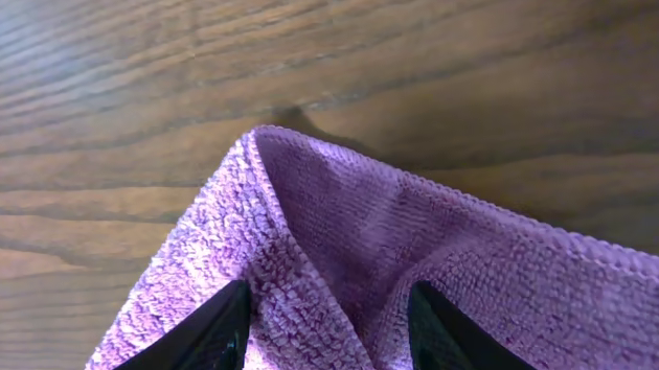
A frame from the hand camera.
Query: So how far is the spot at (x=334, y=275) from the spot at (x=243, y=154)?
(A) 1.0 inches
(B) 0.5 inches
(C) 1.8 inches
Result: C
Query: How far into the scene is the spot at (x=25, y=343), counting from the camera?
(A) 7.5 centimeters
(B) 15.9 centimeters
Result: B
